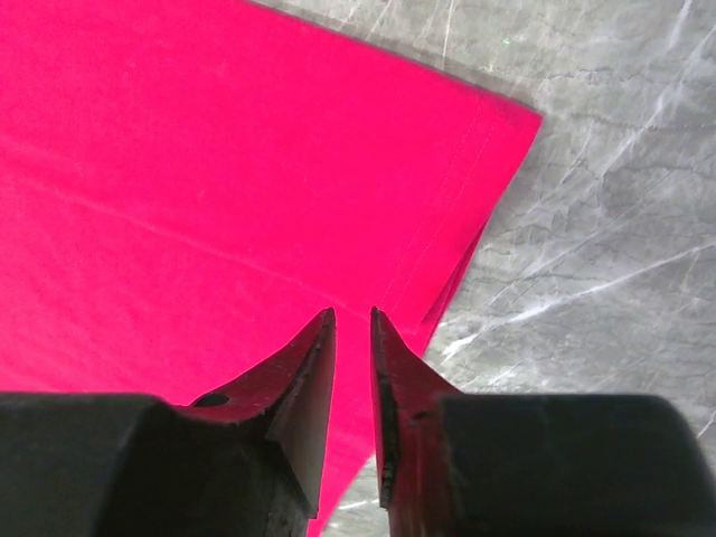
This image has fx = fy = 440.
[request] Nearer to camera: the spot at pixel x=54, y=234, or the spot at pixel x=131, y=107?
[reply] the spot at pixel x=131, y=107
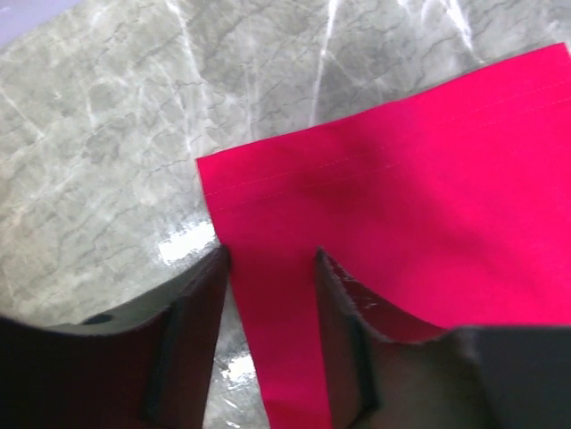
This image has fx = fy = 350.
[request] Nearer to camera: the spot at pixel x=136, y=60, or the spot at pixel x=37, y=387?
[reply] the spot at pixel x=37, y=387
